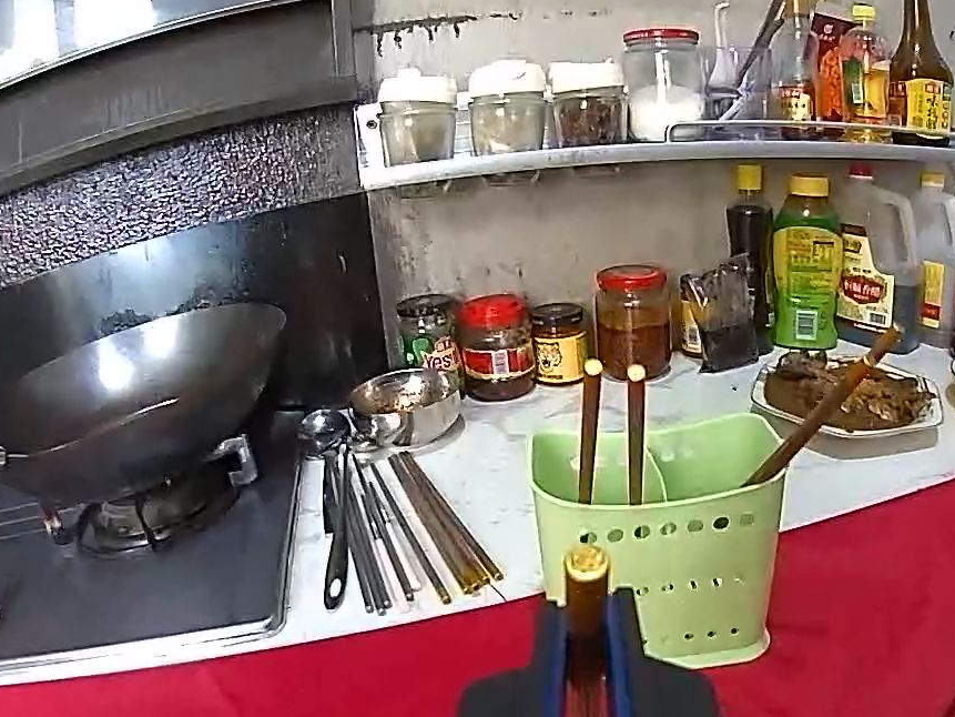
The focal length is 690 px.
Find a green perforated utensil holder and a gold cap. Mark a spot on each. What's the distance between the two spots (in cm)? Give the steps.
Green perforated utensil holder: at (669, 553), depth ~ 36.7 cm
Gold cap: at (586, 568), depth ~ 11.1 cm
Gap across the image ~ 5.9 cm
Depth gap = 36.7 - 11.1 = 25.6 cm
Total distance = sqrt(gap across the image**2 + depth gap**2) = sqrt(5.9**2 + 25.6**2) = 26.3 cm
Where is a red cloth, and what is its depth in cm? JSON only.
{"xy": [358, 708], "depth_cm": 38.9}
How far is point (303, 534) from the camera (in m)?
0.573
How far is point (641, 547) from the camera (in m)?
0.363
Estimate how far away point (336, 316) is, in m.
0.778
